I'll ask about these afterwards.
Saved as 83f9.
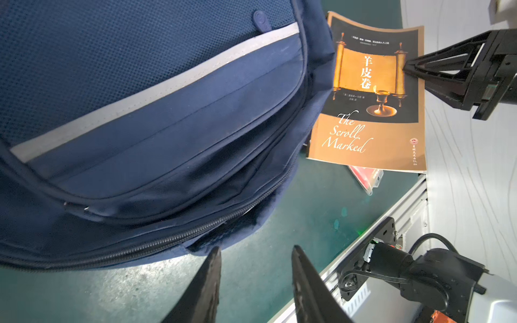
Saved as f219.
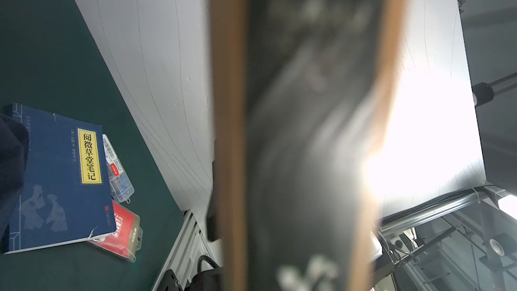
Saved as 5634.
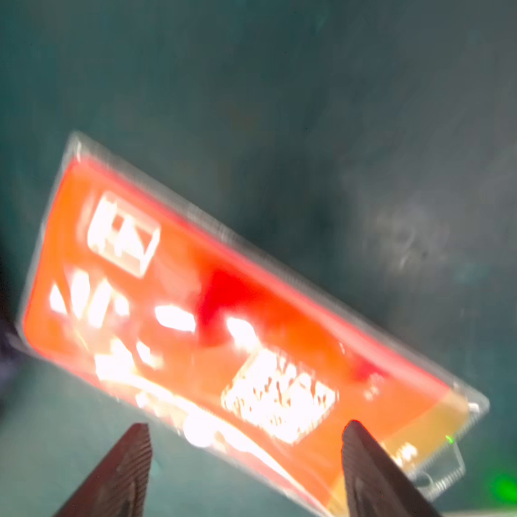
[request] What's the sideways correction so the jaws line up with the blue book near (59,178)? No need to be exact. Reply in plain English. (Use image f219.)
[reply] About 32 centimetres left, I think.
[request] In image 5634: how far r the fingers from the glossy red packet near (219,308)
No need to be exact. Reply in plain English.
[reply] Roughly 4 centimetres.
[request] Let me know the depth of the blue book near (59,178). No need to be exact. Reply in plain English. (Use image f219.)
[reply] 35 centimetres or so.
